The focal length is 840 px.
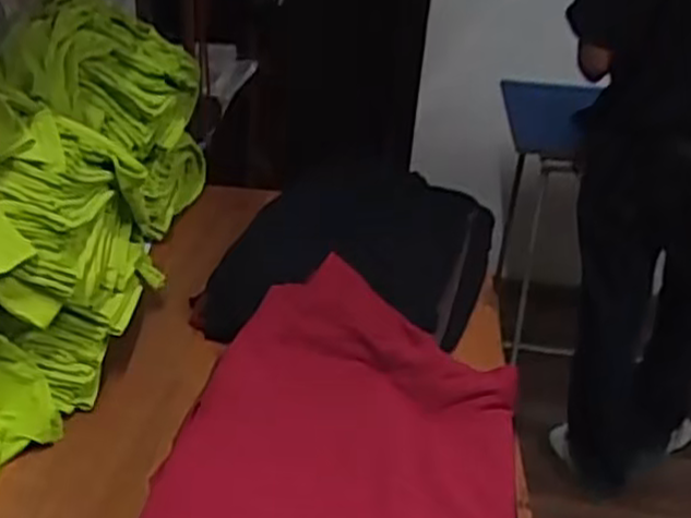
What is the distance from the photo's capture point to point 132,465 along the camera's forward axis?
995 millimetres

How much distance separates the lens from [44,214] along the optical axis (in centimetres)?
94.1

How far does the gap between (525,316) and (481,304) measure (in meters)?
1.016

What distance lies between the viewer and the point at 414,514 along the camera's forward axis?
85.4 cm

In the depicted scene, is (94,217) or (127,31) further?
(127,31)

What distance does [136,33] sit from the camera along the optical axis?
1306 millimetres

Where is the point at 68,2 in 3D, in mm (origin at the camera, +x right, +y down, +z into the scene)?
(-415, -385, 1231)

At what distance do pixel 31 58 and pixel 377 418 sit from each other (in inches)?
26.07

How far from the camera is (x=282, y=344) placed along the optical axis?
100.7cm

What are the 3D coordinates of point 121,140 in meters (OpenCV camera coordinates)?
(-0.340, -0.182, 1.255)

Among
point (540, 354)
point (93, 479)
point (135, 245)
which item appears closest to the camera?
point (93, 479)

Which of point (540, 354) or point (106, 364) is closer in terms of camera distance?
point (106, 364)

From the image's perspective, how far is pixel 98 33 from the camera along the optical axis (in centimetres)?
124.2

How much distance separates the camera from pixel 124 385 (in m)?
1.073

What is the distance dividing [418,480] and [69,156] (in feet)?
1.846

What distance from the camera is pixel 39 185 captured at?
95.8 cm

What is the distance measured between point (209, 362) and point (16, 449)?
11.63 inches

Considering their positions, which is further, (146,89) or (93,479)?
(146,89)

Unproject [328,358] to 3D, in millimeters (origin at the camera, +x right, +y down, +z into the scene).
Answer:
(-22, 120, 1018)

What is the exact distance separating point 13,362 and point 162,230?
1.509ft

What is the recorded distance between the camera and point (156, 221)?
136.2 cm

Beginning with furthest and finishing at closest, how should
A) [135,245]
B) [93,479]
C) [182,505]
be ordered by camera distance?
[135,245]
[93,479]
[182,505]

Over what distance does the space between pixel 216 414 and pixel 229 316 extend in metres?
0.331
